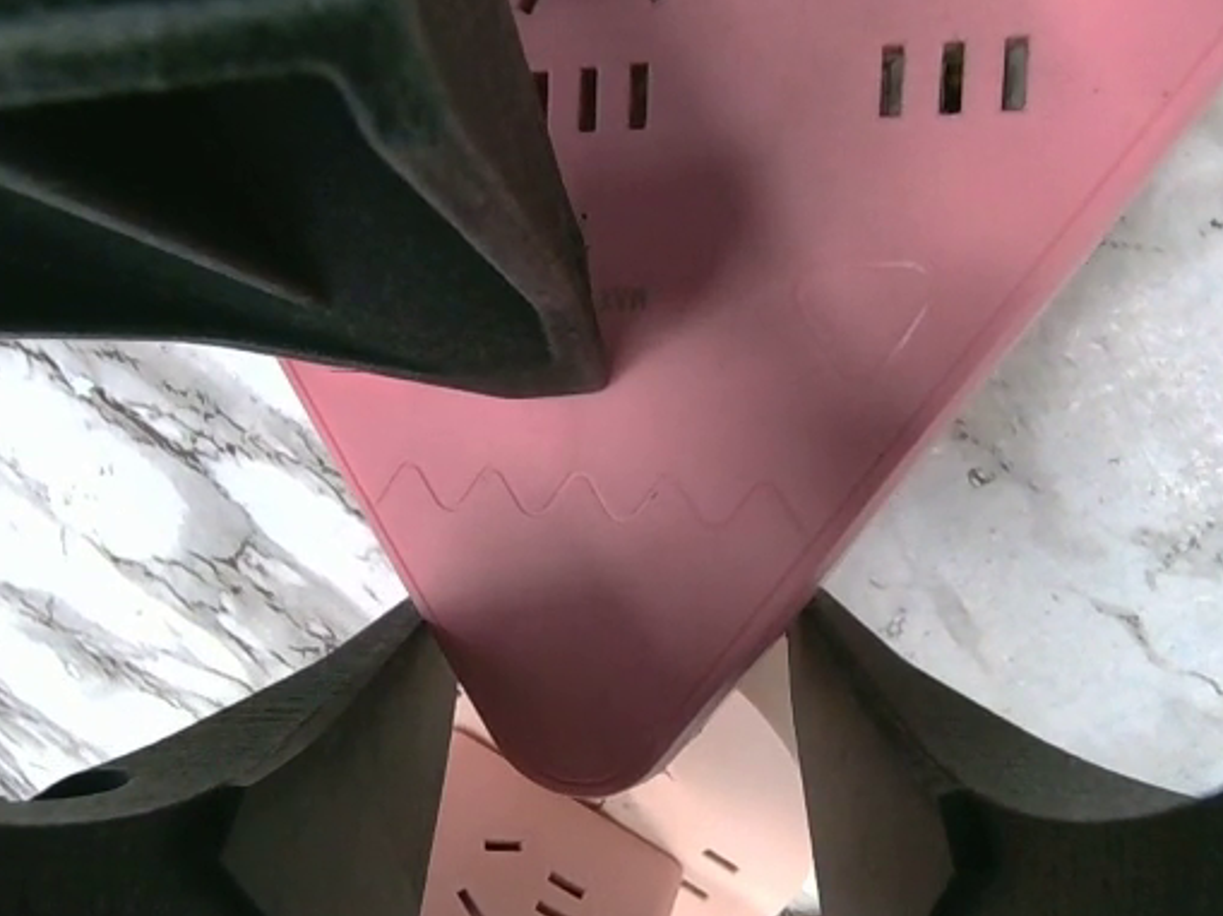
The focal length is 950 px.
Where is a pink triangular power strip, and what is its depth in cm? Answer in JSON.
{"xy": [846, 126], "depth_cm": 10.4}
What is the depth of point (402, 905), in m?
0.12
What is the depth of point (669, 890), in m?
0.19
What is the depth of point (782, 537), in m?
0.11
